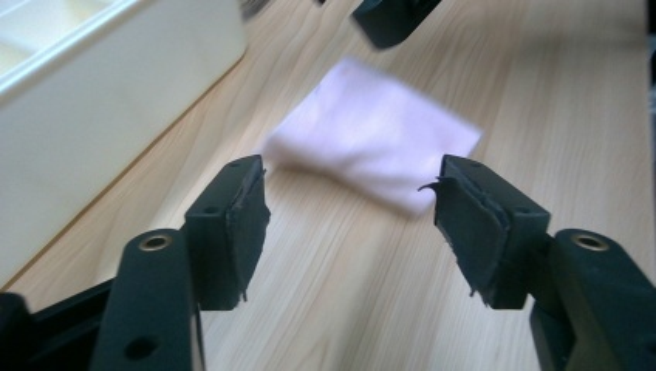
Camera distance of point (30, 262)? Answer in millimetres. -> Close to 170mm.
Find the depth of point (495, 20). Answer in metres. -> It's about 0.26m away.
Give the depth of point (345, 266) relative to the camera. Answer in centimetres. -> Roughly 16cm.
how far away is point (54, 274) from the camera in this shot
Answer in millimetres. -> Depth: 168mm.
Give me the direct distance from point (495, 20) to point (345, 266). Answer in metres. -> About 0.23m.
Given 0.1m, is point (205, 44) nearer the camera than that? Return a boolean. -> false
